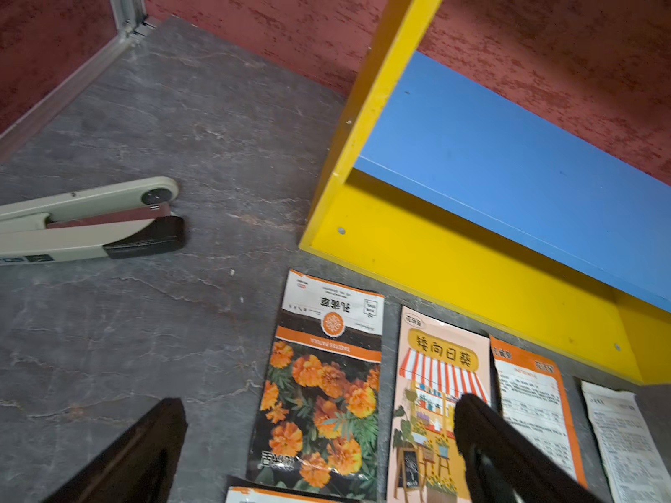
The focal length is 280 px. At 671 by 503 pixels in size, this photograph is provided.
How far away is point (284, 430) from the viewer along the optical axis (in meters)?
0.235

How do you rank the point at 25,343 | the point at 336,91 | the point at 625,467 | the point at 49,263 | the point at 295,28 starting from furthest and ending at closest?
the point at 336,91, the point at 295,28, the point at 625,467, the point at 49,263, the point at 25,343

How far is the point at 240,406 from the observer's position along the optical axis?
23.4 cm

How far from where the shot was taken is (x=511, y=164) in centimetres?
27.9

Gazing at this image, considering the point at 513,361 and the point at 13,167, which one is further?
the point at 513,361

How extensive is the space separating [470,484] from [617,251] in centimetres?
28.8

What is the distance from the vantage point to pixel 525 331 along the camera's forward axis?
37.9 cm

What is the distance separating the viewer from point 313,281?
308 mm

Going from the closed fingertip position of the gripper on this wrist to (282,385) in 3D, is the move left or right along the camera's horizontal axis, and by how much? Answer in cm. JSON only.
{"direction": "left", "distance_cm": 4.2}

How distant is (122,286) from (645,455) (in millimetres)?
608

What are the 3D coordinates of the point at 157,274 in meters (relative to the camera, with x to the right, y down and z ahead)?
(-0.168, 0.020, 0.256)

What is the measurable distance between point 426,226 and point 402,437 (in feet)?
0.787

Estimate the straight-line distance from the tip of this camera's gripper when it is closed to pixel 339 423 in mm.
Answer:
183

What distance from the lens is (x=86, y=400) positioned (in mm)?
200

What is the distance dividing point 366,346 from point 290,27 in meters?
0.457

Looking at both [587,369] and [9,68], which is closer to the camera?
[9,68]

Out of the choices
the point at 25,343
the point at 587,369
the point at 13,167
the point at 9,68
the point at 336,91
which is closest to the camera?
the point at 25,343

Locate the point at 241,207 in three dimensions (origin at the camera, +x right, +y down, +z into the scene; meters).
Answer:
(-0.109, -0.048, 0.321)

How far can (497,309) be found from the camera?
0.377 meters

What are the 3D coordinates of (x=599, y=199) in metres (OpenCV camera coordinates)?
(0.272, -0.051, 0.309)

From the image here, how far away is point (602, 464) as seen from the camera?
338 mm

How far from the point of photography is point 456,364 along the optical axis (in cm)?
32.6

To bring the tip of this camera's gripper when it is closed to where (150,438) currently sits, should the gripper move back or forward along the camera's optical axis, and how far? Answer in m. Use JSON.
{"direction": "back", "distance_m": 0.020}

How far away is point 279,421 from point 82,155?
1.045ft

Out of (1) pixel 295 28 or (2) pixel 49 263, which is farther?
(1) pixel 295 28

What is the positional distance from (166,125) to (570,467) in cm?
58.5

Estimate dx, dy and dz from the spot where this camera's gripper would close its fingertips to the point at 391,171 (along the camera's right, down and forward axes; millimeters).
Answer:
(47, -105, 117)
